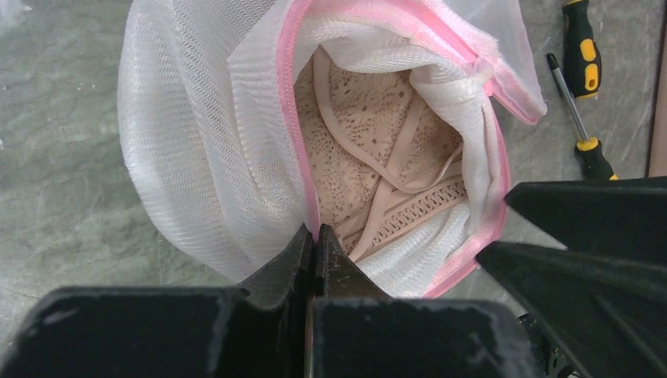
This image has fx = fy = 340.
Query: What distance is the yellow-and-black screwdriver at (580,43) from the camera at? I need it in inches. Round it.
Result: approx. 11 inches
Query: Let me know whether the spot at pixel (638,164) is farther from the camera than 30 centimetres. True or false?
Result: true
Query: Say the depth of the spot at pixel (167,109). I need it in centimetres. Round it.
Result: approx. 13 centimetres
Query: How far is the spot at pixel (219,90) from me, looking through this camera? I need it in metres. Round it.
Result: approx. 0.13 metres
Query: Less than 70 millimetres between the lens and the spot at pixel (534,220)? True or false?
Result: false
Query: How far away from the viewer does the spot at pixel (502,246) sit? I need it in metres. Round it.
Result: approx. 0.12 metres
